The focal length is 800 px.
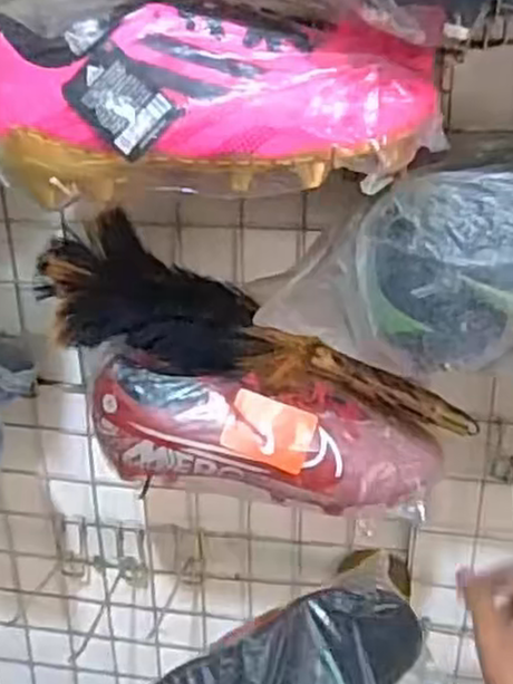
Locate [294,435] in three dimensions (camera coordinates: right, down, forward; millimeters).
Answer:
(25, 61, 525)

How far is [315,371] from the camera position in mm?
565

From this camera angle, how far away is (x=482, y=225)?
424 millimetres

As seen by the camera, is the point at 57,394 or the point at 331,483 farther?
the point at 57,394

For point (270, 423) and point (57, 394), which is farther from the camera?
point (57, 394)

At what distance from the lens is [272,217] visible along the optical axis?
24.68 inches

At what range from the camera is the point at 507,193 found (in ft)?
1.41

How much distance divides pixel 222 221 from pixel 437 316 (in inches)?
9.65

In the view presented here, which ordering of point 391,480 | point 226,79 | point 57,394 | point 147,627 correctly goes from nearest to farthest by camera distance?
1. point 226,79
2. point 391,480
3. point 57,394
4. point 147,627

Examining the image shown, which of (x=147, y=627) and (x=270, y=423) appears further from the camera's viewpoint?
(x=147, y=627)

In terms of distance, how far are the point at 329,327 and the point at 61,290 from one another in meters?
0.18

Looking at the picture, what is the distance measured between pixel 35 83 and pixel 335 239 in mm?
190

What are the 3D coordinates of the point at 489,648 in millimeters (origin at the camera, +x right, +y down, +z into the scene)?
(135, 178, 469)

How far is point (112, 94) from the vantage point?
0.42m

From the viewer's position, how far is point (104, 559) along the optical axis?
81.3 cm

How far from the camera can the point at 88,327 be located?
56.7cm

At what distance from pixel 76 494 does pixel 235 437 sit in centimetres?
32.3

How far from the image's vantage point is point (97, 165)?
439mm

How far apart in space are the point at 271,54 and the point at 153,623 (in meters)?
0.62

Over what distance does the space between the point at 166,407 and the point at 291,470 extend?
0.299ft

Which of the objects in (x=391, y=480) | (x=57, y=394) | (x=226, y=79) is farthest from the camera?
(x=57, y=394)

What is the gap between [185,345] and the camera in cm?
56.1

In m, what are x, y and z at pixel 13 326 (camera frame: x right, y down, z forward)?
(-0.215, -0.014, 0.706)
